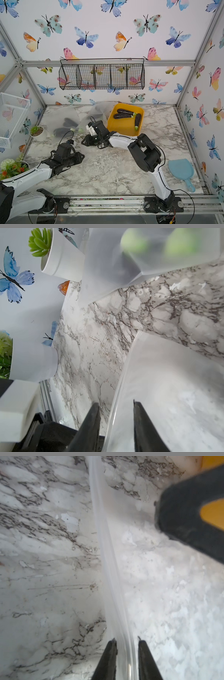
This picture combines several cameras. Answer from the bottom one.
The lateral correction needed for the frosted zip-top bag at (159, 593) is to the right.
